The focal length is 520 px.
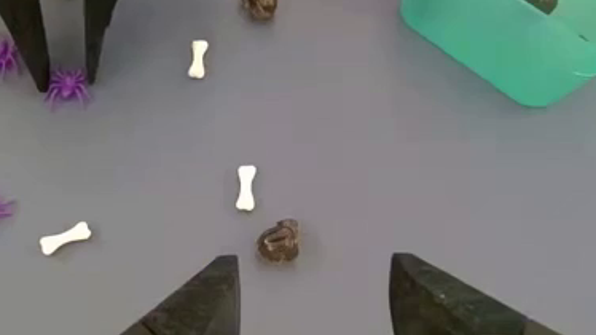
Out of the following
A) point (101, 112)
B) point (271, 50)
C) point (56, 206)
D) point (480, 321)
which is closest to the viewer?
point (480, 321)

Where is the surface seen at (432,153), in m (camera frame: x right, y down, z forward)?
(0.075, -0.007, 0.296)

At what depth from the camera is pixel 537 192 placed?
292mm

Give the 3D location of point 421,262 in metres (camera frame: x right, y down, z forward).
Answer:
(0.024, 0.019, 0.102)

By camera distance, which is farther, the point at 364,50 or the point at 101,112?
the point at 364,50

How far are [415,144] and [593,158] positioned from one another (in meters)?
0.103

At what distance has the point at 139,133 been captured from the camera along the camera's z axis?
28.4 centimetres

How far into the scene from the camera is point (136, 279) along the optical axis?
25.0 centimetres

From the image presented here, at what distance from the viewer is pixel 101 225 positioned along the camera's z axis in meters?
0.260

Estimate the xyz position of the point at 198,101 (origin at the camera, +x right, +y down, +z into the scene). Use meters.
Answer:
(-0.057, -0.038, 0.296)

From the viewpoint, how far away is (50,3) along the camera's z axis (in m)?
0.316

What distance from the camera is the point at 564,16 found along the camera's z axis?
34.8 centimetres

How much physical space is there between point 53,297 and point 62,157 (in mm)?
76

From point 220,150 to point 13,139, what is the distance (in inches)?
4.51

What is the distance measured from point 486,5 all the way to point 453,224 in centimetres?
11.4

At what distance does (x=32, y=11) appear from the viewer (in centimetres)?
27.0

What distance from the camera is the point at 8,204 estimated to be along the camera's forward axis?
260 millimetres

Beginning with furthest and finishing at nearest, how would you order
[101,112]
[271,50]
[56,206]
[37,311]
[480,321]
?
[271,50] → [101,112] → [56,206] → [37,311] → [480,321]

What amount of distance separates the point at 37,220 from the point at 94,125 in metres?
0.061

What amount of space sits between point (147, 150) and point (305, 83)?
3.90 inches

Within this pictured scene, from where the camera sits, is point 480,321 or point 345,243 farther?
point 345,243

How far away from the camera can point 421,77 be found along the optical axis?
0.317m

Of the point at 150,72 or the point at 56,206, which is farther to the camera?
the point at 150,72
